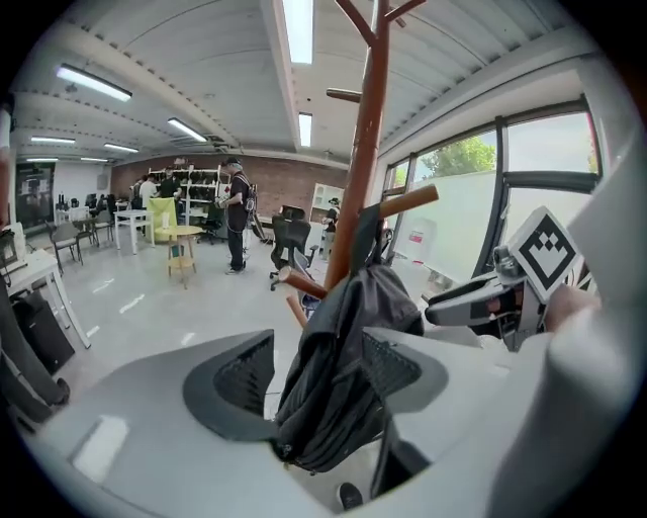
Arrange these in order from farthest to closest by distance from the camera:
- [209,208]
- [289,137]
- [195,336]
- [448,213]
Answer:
[209,208] > [289,137] > [448,213] > [195,336]

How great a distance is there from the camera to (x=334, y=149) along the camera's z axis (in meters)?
3.566

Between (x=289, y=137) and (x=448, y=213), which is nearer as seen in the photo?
(x=448, y=213)

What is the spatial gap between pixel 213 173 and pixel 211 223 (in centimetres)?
137.4

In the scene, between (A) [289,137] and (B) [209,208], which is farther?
(B) [209,208]

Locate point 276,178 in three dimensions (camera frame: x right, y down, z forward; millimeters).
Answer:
(-1306, -2283, 4085)

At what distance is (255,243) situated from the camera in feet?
13.846

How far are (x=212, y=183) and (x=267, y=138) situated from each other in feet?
6.257

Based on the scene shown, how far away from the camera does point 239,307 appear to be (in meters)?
1.598

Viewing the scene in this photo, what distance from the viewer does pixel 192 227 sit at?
1.743 metres

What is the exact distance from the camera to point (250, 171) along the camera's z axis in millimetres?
3927

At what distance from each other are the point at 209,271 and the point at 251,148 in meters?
3.551

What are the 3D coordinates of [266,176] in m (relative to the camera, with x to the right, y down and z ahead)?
(-1.607, -2.350, 4.037)

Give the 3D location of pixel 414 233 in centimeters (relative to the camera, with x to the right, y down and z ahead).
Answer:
(94.7, -23.6, 139.0)

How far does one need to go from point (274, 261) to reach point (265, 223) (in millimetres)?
2780

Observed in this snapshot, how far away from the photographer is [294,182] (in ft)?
13.686

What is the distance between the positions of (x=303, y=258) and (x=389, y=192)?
275.9cm

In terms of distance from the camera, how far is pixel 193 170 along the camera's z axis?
3.229 metres

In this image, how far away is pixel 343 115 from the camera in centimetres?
208.5

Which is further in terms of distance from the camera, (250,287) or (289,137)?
(289,137)

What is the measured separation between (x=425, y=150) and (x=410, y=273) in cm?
227.8

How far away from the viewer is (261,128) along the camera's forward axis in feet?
8.968

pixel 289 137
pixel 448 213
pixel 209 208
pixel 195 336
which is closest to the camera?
pixel 195 336
